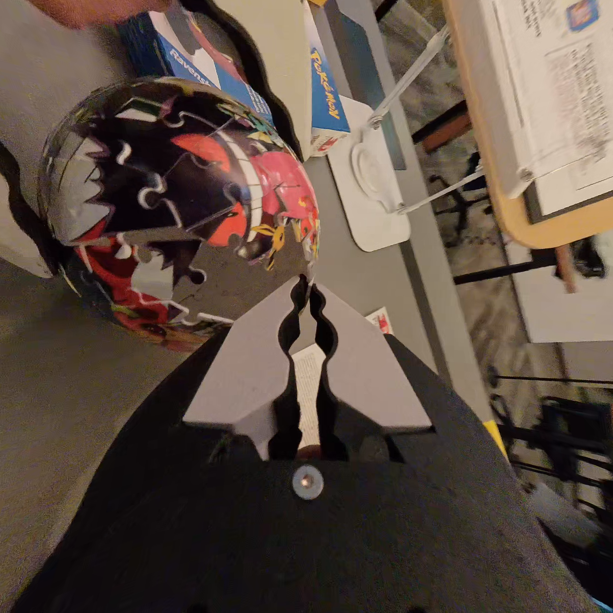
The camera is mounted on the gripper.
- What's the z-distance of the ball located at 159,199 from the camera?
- 84 millimetres
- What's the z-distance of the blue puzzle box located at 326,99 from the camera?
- 271 millimetres
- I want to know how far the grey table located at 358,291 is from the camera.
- 340 millimetres
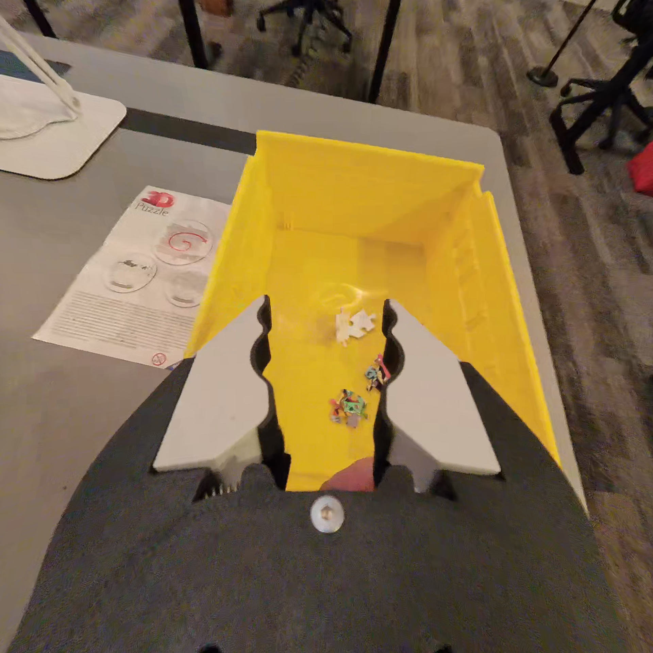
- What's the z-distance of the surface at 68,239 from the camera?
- 294 millimetres
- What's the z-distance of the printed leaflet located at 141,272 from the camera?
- 287 millimetres
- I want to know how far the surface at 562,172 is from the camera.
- 1651 millimetres
